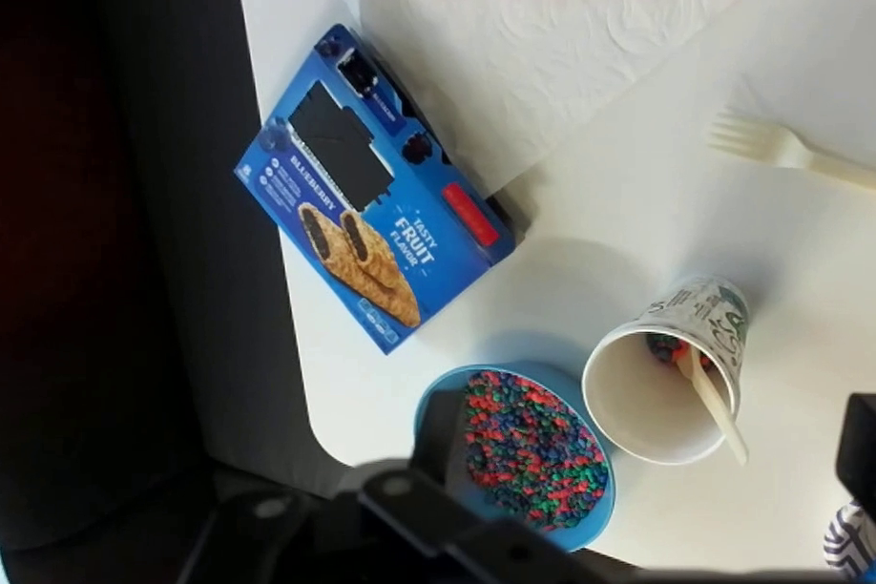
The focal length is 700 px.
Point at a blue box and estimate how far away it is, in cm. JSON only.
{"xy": [467, 272], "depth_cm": 52.0}
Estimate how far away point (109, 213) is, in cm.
105.8
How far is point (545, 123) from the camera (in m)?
0.48
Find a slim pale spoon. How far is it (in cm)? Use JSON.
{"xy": [716, 408], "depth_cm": 39.1}
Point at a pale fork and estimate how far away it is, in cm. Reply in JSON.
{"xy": [856, 177], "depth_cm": 41.1}
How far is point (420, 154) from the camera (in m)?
0.50
